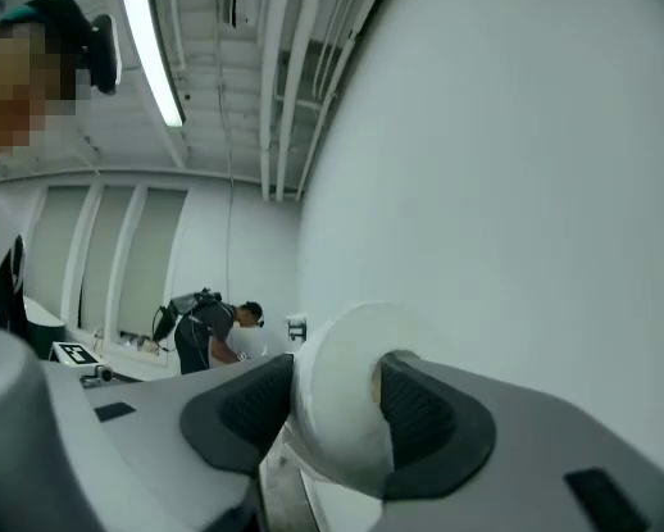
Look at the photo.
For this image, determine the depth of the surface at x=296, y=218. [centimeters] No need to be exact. The surface at x=296, y=218 is at a depth of 252 centimeters.
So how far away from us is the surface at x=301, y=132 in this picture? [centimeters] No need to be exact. In camera coordinates, the surface at x=301, y=132 has a depth of 175 centimeters.
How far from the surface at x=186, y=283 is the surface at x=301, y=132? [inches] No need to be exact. The estimated distance from the surface at x=186, y=283 to the surface at x=301, y=132 is 84 inches.
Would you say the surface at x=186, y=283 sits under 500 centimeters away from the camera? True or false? True.
